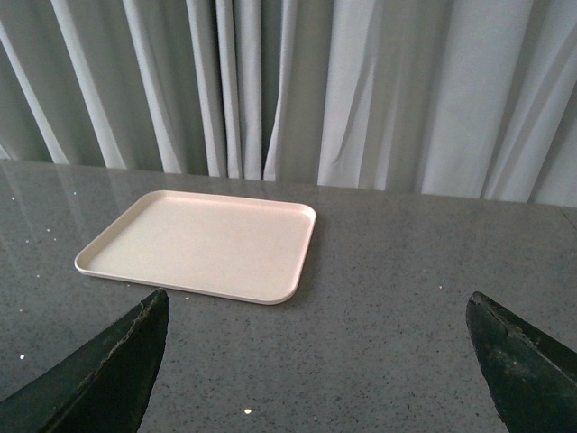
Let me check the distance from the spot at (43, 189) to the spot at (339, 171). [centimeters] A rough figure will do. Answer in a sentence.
The spot at (339, 171) lies at a distance from the spot at (43, 189) of about 56 cm.
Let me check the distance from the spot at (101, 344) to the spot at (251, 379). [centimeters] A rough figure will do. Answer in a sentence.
The spot at (251, 379) lies at a distance from the spot at (101, 344) of about 30 cm.
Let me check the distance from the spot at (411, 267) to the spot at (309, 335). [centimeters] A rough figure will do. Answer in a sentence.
The spot at (309, 335) lies at a distance from the spot at (411, 267) of about 18 cm.
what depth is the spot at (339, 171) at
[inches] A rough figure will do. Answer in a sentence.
The estimated depth of the spot at (339, 171) from the camera is 26 in.
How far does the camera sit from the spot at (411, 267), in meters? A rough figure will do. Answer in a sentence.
The camera sees the spot at (411, 267) at a depth of 0.48 m.
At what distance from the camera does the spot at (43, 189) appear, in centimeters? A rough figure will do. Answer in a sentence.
The spot at (43, 189) sits 68 cm from the camera.
